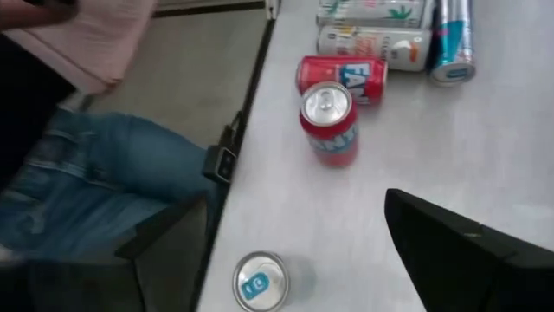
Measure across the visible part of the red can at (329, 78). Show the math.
True size ≈ 12.0 cm
Edge pixels: (297, 77), (385, 81)
Size in pixels = √((385 − 297)² + (81 − 77)²) = 88 px
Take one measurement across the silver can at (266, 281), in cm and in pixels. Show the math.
True size ≈ 4.9 cm
Edge pixels: (233, 281), (289, 281)
Size in pixels = 289 − 233 = 56 px
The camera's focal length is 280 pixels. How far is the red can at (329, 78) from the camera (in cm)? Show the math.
Depth = focal length × true size ÷ size in pixels = 280 × 12.0 ÷ 88 = 38.2 cm
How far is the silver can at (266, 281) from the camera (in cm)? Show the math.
Depth = focal length × true size ÷ size in pixels = 280 × 4.9 ÷ 56 = 24.5 cm
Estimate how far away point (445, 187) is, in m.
0.349
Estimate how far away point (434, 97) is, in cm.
39.4
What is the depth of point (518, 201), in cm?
32.1
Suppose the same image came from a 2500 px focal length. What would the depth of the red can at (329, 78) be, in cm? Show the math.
Depth = focal length × true size ÷ size in pixels = 2500 × 12.0 ÷ 88 = 340.9 cm
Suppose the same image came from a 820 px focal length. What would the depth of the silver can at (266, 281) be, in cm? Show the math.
Depth = focal length × true size ÷ size in pixels = 820 × 4.9 ÷ 56 = 71.8 cm
